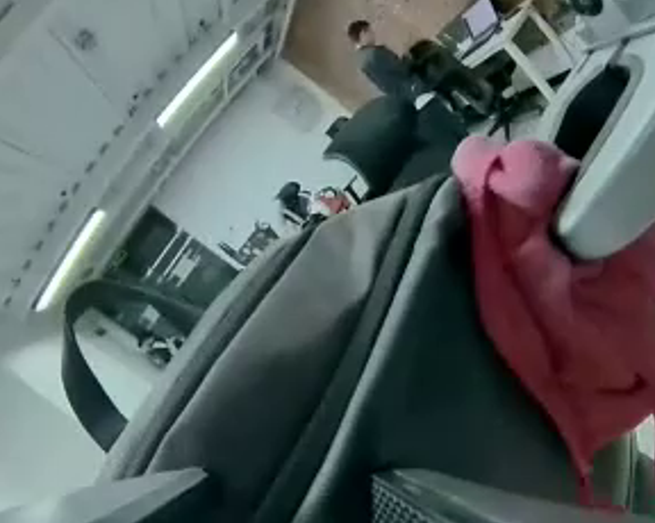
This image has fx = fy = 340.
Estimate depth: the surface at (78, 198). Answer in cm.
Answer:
304.2 centimeters.
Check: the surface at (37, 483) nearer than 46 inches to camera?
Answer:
no
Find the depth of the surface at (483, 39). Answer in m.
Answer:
About 2.465 meters.
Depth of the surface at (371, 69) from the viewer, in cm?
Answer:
270.9 centimeters, roughly.
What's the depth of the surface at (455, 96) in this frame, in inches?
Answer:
107.6 inches or so.
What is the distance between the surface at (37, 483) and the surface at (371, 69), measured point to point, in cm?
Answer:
The distance is about 494.8 centimeters.
